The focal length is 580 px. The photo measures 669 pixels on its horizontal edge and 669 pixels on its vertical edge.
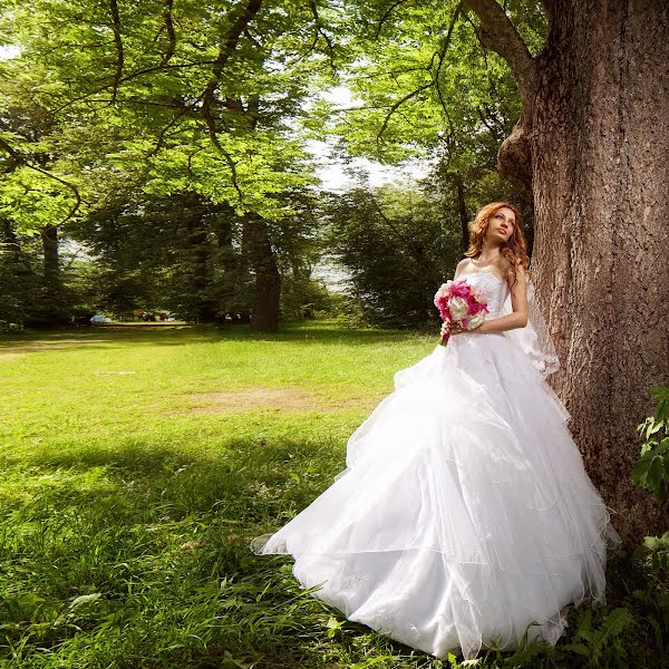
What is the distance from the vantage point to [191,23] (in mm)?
9570

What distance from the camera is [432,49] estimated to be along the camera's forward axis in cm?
1000

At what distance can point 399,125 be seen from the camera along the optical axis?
41.3 ft

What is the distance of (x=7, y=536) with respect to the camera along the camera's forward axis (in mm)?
3891

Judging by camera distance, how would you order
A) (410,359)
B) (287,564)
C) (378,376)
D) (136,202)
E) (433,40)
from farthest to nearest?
(136,202)
(410,359)
(378,376)
(433,40)
(287,564)

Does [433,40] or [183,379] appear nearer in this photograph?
[433,40]

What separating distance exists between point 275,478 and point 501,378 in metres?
2.75

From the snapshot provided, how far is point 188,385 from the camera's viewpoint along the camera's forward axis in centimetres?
1113

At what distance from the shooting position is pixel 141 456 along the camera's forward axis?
630 cm

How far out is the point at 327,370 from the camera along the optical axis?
12539mm

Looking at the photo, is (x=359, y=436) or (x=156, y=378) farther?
(x=156, y=378)

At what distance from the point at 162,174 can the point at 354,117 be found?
4.80 meters

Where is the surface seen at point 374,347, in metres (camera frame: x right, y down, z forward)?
(1.17, 0.38, 17.20)

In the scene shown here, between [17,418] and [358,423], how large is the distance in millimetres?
4876

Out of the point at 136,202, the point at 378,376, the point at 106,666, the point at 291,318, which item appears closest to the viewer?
the point at 106,666

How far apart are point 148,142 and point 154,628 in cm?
929

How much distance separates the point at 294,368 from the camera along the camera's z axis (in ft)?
42.5

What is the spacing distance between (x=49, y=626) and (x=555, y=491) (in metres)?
2.68

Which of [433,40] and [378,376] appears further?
[378,376]

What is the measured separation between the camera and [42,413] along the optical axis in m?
8.67

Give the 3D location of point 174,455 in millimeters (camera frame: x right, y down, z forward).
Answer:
(-1755, 1327, 6375)

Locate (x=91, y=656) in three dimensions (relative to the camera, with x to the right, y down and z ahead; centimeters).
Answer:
(-110, 146, 264)

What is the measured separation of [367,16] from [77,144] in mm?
16010
